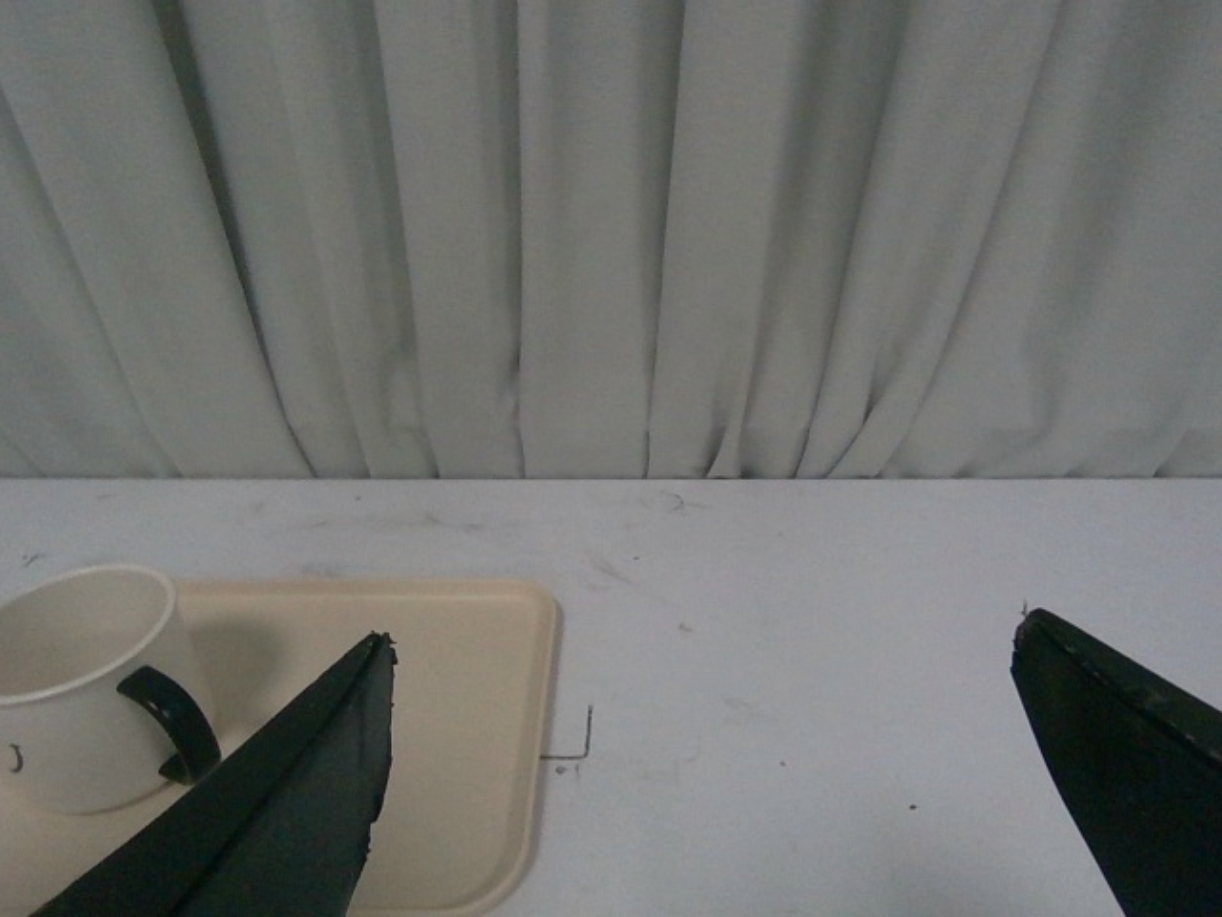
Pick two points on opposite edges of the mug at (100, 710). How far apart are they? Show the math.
Real size ≈ 12.1 cm
Opposite edges: (79, 569), (115, 807)
Apparent size = √((115 - 79)² + (807 - 569)²) = 241 px
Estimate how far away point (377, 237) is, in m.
0.502
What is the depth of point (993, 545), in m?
0.551
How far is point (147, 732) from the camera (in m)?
0.359
